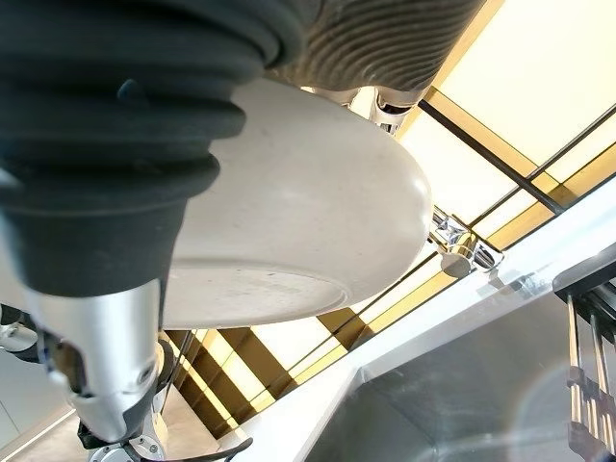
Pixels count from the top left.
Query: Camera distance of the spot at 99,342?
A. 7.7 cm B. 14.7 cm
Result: A
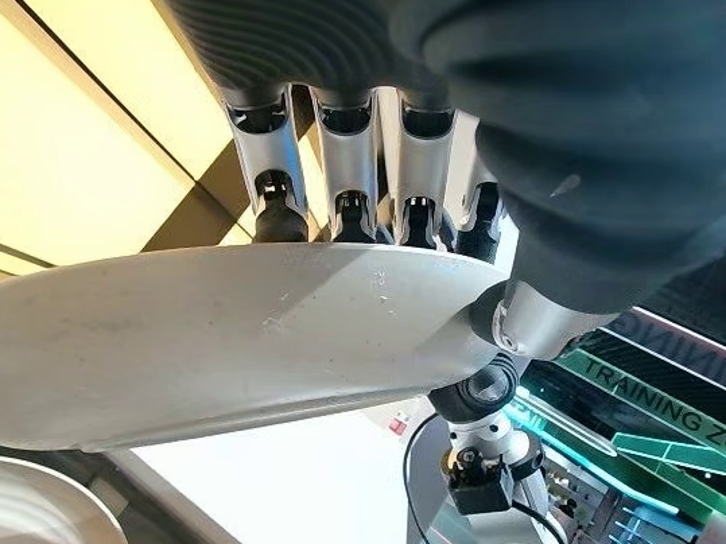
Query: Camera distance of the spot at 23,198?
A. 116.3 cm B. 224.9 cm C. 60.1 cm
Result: C
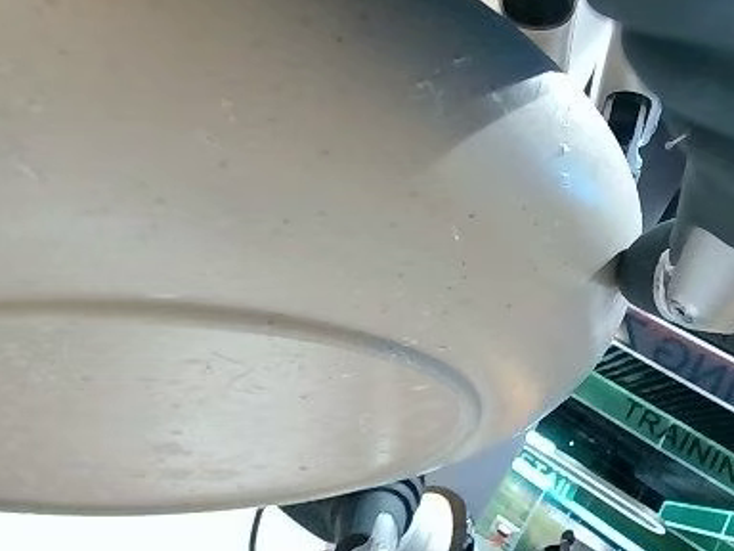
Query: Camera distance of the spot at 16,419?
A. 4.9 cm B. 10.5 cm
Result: B
